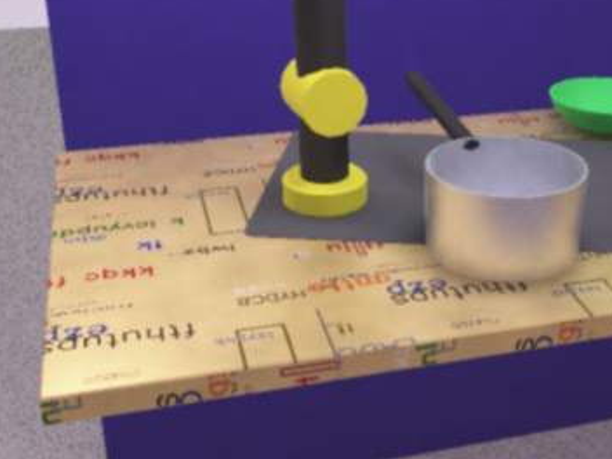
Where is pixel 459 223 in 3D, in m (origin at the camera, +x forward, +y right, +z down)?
(0.968, 0.154, -0.006)

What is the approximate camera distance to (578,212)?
0.97m

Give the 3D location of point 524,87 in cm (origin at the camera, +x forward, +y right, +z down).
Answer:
(178.1, 40.6, -26.3)

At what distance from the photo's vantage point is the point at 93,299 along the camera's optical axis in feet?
3.20

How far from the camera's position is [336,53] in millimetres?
1058

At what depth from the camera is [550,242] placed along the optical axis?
37.85 inches

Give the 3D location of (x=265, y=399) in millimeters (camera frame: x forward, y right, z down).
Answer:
(1961, -79, 334)

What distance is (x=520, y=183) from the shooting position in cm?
109.5

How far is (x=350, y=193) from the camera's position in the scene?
3.657ft

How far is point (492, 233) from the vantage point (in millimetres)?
953

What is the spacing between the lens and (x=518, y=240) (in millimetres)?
952

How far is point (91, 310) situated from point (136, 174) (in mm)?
333

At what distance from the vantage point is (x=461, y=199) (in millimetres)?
954
